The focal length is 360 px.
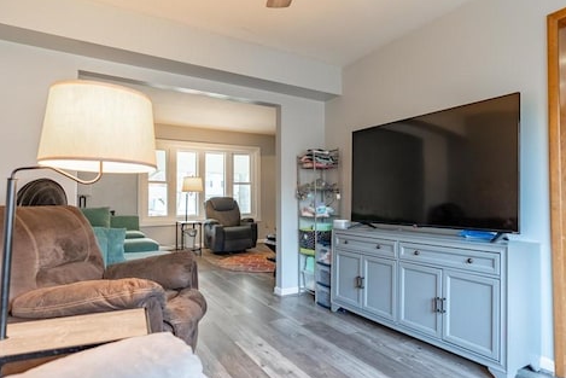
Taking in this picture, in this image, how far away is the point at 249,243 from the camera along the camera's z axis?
6668 mm

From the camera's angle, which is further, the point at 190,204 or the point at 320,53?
the point at 190,204

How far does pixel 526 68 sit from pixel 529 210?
92 centimetres

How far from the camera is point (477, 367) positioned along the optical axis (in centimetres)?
218

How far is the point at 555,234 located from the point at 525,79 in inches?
39.7

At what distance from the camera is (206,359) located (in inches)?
94.6

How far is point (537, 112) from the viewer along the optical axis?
2.16 metres

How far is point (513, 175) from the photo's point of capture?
2086mm

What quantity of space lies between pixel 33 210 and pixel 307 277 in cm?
273

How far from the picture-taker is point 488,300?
206cm

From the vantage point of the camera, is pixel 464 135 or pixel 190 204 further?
pixel 190 204

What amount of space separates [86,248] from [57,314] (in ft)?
2.47

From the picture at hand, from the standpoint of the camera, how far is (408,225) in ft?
9.21

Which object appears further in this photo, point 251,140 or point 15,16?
point 251,140

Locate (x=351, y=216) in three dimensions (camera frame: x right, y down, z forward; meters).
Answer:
(0.67, 0.27, 3.44)

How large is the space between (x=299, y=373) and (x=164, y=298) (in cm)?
104

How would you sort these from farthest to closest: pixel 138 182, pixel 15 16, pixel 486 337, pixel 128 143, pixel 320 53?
1. pixel 138 182
2. pixel 320 53
3. pixel 15 16
4. pixel 486 337
5. pixel 128 143

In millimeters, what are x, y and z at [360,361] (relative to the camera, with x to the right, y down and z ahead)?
(506, 1121, 2314)

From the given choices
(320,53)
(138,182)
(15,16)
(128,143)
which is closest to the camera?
(128,143)

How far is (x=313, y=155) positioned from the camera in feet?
12.8

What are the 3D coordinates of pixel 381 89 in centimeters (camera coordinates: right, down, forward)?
(97, -96, 343)

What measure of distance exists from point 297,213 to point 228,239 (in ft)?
8.60

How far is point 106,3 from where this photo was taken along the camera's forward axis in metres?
2.80
